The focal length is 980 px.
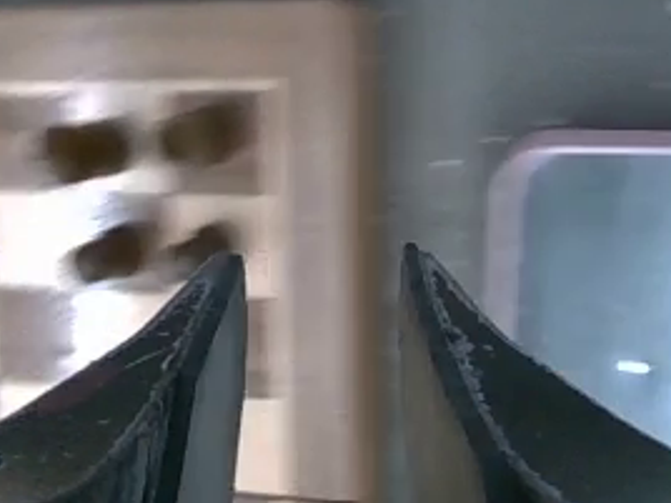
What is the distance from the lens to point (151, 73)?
282mm

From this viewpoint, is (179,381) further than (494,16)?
No

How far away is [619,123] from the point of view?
0.28 meters

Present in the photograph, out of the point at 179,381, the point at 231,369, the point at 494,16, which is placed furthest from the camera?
the point at 494,16

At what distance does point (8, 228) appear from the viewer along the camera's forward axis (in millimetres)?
303

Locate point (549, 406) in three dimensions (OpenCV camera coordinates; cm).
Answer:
(2.0, 1.4, 9.2)

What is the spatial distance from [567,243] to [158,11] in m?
0.14

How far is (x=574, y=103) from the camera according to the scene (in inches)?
10.96

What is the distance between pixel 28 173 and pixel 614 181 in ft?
0.57

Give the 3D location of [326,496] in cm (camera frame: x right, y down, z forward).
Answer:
(-0.2, 7.0, 29.2)

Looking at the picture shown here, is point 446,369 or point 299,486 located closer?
point 446,369

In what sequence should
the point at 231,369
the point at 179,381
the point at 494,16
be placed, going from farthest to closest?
the point at 494,16 > the point at 231,369 > the point at 179,381

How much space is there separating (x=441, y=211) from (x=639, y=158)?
0.06m

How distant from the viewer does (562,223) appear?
11.19 inches

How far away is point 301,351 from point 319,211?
0.04 m

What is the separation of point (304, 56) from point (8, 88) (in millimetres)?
94

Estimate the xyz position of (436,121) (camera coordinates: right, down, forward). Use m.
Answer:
(0.030, -0.039, 0.289)

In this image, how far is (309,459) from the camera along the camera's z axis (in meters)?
0.29

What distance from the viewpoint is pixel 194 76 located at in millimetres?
279

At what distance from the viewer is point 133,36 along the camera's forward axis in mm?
281

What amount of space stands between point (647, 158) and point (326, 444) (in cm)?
12.2

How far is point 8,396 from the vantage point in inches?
12.31

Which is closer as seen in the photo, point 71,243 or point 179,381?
point 179,381
